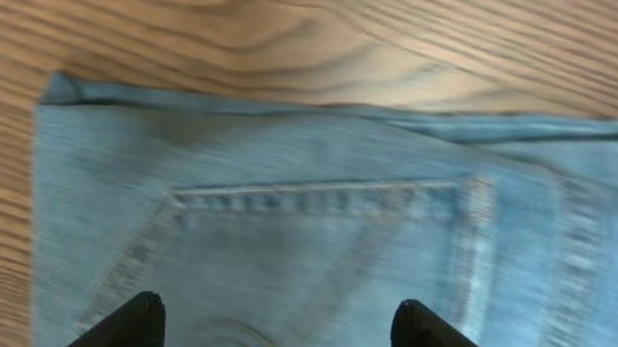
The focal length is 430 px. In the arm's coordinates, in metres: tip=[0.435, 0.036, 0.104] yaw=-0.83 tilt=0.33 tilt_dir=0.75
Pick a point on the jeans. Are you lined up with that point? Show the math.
Jeans: at (319, 210)
Where the gripper would land: (280, 204)
Offset right in the image ≈ 0.019 m
Offset up in the image ≈ -0.003 m
Image right, in the arm's axes = (cos(yaw), sin(yaw)) = (cos(-0.83), sin(-0.83)) = (0.675, -0.738)
Image up, in the arm's axes = (-sin(yaw), cos(yaw)) = (0.738, 0.675)
Move = offset right × image right + offset up × image up = 0.019 × (0.675, -0.738) + (-0.003) × (0.738, 0.675) = (0.011, -0.016) m
Target = tip + move = (0.435, 0.036) + (0.011, -0.016) = (0.446, 0.020) m
Length of the move = √(0.011² + (-0.016)²) = 0.019 m
Lined up (within 0.02 m)? 0.019 < 0.02, so yes
